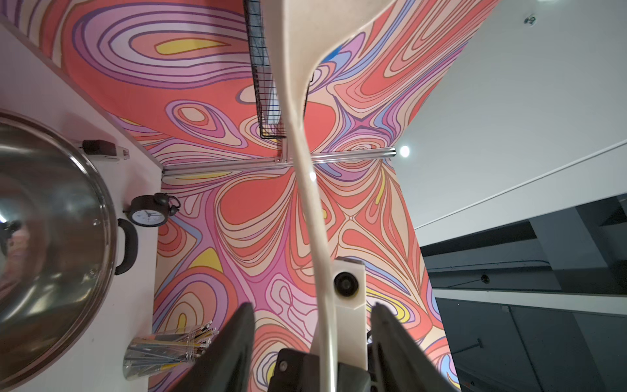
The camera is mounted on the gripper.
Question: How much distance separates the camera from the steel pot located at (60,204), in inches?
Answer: 12.5 in from the camera.

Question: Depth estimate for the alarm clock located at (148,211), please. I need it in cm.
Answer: Roughly 57.1 cm.

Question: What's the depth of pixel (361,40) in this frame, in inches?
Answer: Pixel (361,40) sits about 20.9 in away.

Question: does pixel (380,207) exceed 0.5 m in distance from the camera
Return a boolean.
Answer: true

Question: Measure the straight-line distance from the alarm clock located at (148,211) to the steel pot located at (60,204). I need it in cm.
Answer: Approximately 26.3 cm.

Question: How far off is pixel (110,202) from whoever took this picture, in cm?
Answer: I'd say 35.3 cm.

